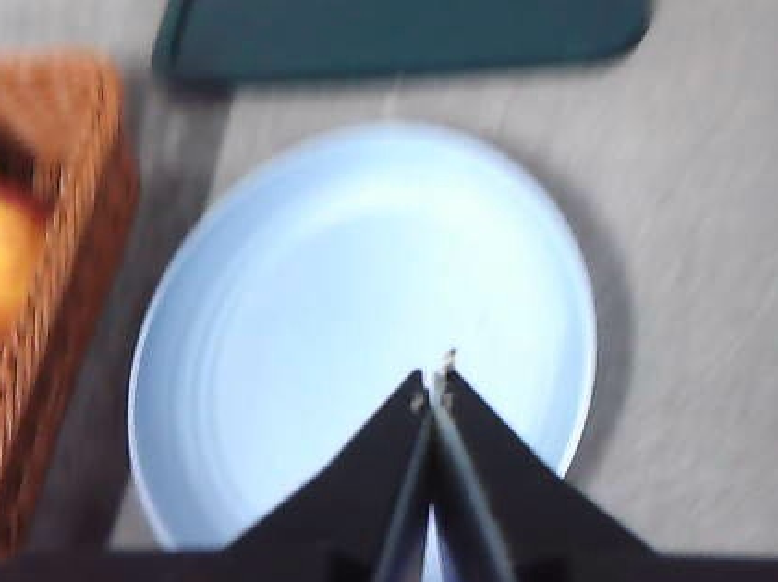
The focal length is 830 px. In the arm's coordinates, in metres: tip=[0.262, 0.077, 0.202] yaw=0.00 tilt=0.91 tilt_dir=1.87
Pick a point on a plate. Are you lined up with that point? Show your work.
Plate: pixel (311, 270)
Where the gripper would land, going straight down: (632, 569)
Gap right in the picture: about -0.132 m
Gap up in the picture: about 0.130 m
Picture right, in the arm's axes = (cos(yaw), sin(yaw)) = (cos(0.00), sin(0.00)) = (1.000, 0.000)
Picture up, in the arm's axes = (-sin(yaw), cos(yaw)) = (0.000, 1.000)
Move = gap right * picture right + gap up * picture up = -0.132 * (1.000, 0.000) + 0.130 * (0.000, 1.000) = (-0.132, 0.130) m
Target = tip + move = (0.262, 0.077) + (-0.132, 0.130) = (0.130, 0.207) m
Length of the move = sqrt((-0.132)^2 + 0.130^2) = 0.185 m
Lined up (within 0.02 m)? 0.185 >= 0.02, so no
